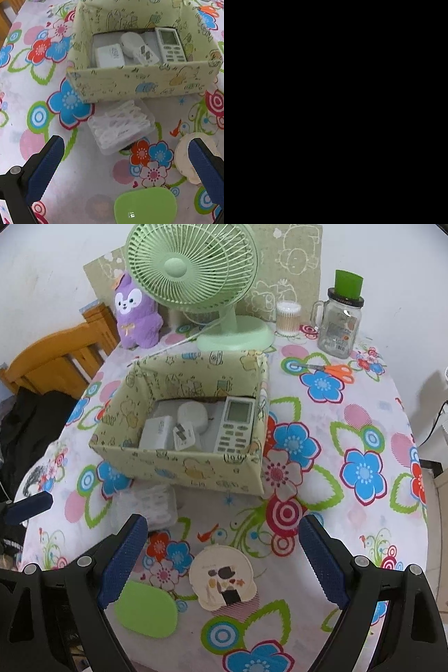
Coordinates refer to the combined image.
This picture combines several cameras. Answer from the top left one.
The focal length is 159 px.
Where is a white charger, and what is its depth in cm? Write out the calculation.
Position in the image: (109, 56)
Edge pixels: (95, 59), (123, 54)
Apparent size = √((123 - 95)² + (59 - 54)²) = 28 px
Physical size ≈ 4.6 cm
Depth = focal length · physical size / apparent size = 159 · 4.6 / 28 = 26.1 cm
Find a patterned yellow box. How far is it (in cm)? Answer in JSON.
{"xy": [144, 83], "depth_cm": 20.0}
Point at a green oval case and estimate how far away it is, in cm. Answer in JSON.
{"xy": [145, 209], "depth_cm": 18.4}
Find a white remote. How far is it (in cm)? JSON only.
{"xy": [169, 45], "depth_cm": 27.4}
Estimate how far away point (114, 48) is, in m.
0.26
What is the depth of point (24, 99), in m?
0.26
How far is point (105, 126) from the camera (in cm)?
21.6
